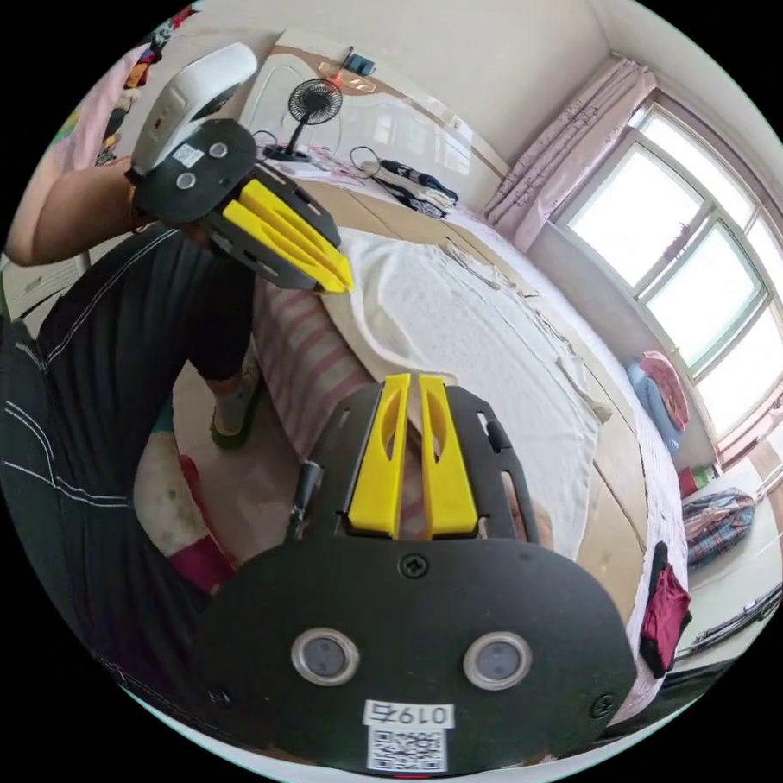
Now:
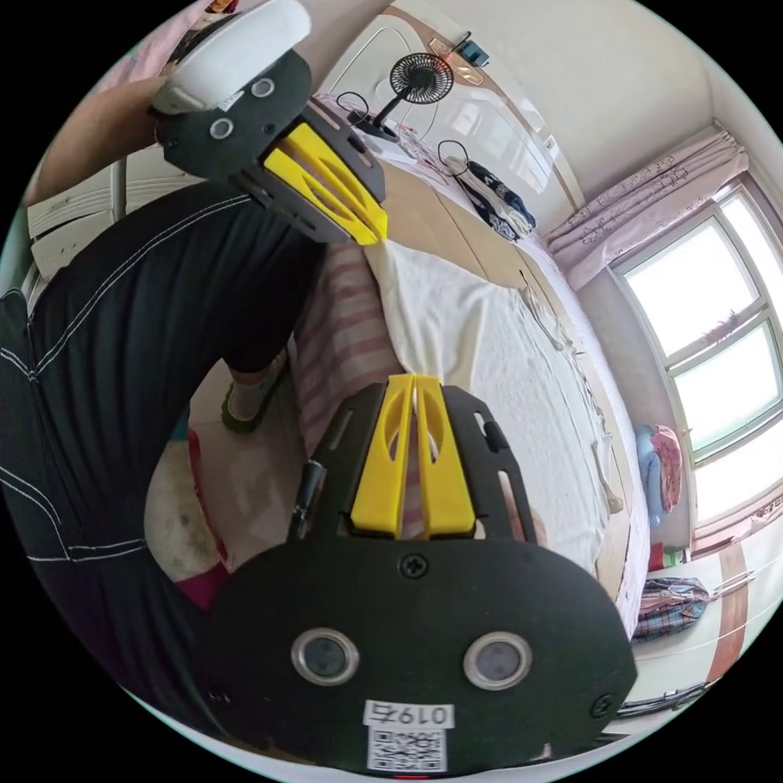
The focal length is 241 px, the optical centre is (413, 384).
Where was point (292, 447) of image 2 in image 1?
[282, 453]
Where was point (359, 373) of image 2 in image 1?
[289, 320]
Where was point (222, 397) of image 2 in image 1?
[209, 420]
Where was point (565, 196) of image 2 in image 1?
[488, 169]
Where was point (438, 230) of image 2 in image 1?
[348, 215]
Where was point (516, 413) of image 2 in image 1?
[439, 324]
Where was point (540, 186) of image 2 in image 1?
[466, 168]
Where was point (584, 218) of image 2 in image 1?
[512, 184]
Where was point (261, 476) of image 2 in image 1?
[258, 486]
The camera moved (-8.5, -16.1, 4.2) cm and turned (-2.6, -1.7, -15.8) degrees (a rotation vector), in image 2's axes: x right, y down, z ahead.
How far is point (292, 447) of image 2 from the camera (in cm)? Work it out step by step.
Same point in image 1: (282, 453)
Lens distortion: too large to triangulate
Depth by eye ≈ 86.3 cm
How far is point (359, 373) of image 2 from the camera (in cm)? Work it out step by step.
Same point in image 1: (289, 320)
Lens distortion: too large to triangulate
Depth by eye ≈ 32.7 cm
